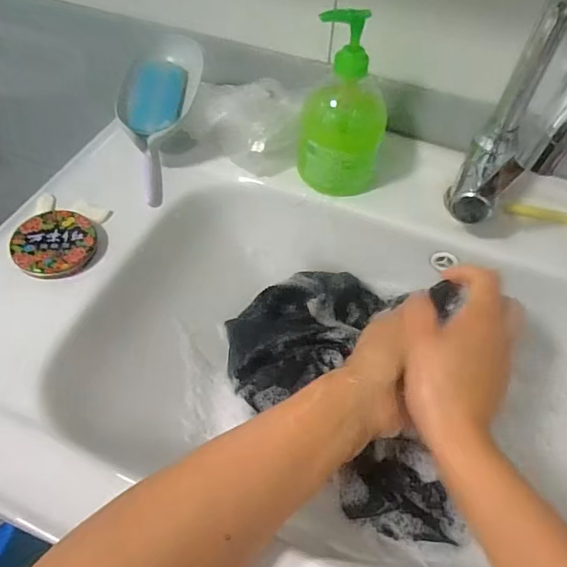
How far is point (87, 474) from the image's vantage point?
1.202 ft

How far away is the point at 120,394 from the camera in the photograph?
1.366ft

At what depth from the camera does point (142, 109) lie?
1.574ft

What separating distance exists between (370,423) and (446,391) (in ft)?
0.181

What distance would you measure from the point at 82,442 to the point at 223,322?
0.600 feet

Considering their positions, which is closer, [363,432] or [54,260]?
[363,432]

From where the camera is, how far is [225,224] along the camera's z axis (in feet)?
1.727

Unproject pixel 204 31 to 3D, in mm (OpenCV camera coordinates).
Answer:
(-85, -272, 527)

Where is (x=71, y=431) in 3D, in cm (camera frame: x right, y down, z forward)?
(-16.2, 11.4, 37.4)

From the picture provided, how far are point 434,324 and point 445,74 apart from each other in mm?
268

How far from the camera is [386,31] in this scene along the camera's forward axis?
471 mm

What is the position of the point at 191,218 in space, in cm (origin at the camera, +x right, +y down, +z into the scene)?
(-9.5, -6.8, 50.9)

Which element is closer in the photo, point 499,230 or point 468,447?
point 468,447

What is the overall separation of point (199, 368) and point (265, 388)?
0.071 metres

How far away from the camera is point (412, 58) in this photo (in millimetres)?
476

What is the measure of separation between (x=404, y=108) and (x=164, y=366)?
377mm

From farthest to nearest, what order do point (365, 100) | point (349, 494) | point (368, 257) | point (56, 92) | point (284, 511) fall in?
point (56, 92) > point (368, 257) > point (365, 100) > point (349, 494) > point (284, 511)

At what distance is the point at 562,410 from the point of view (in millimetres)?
474

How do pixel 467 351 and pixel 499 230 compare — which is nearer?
pixel 467 351

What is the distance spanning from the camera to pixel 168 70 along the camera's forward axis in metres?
0.478

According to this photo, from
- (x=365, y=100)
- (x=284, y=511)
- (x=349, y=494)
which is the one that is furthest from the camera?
(x=365, y=100)

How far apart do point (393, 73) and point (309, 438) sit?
370mm

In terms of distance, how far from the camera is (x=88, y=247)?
1.434 feet
